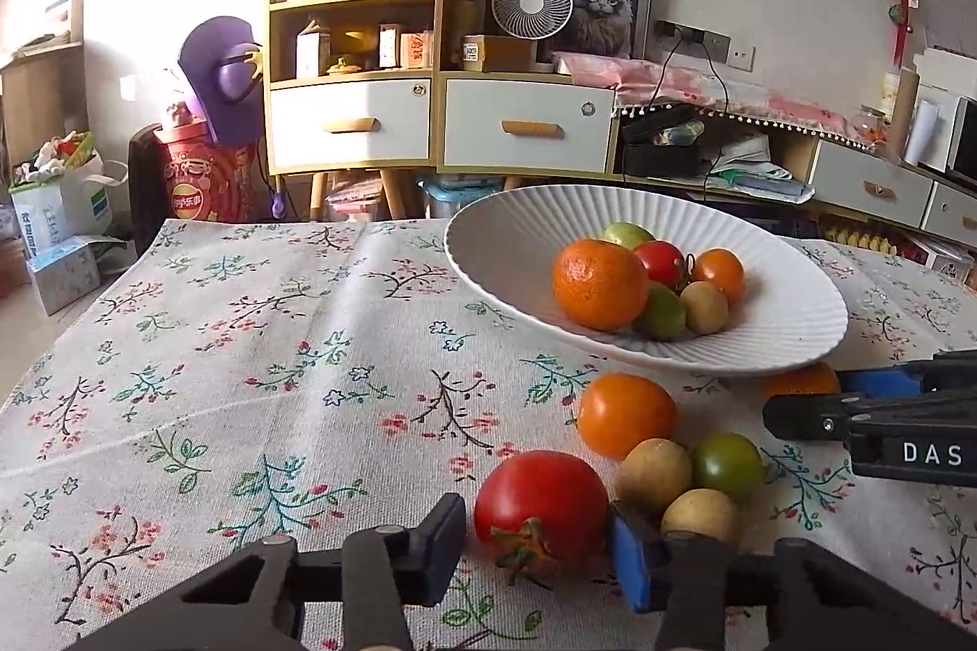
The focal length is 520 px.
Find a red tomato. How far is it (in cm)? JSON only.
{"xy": [544, 503], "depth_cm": 13.2}
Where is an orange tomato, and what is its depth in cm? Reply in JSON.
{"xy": [621, 411], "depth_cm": 18.1}
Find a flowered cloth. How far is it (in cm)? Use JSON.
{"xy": [308, 383], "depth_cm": 21.2}
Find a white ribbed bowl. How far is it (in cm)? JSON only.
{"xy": [505, 241], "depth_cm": 27.2}
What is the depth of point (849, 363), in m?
0.259
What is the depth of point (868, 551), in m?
0.156
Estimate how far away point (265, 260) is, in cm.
30.6
